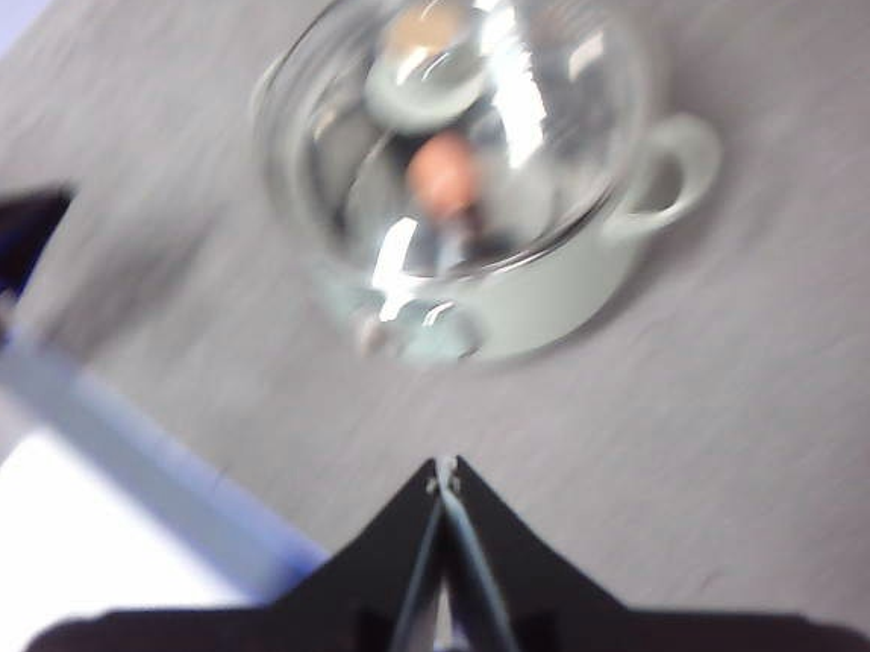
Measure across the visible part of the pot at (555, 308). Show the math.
Actual size ≈ 23.1 cm
Opposite edges: (316, 261), (641, 34)
Size in pixels = √((641 − 316)² + (261 − 34)²) = 396 px
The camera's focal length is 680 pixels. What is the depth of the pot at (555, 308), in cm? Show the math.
Depth = focal length × actual size / size in pixels = 680 × 23.1 / 396 = 39.7 cm
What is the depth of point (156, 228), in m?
0.62
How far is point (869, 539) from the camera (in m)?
0.41
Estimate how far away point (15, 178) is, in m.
0.69
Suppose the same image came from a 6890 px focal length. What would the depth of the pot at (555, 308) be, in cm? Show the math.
Depth = focal length × actual size / size in pixels = 6890 × 23.1 / 396 = 401.9 cm
